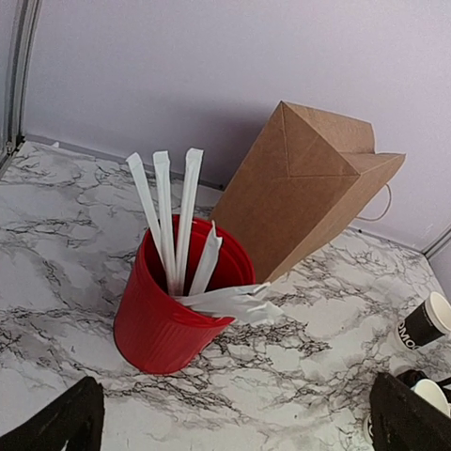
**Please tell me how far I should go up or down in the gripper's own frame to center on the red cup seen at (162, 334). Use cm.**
10.0 down

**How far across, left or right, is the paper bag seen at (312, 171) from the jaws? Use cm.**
8.0 right

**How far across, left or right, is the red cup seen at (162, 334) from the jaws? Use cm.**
6.2 left

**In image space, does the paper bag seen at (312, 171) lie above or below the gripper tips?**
above

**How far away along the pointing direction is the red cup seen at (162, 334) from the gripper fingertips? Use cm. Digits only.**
13.6

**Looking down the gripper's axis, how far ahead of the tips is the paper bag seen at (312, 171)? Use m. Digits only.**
0.251

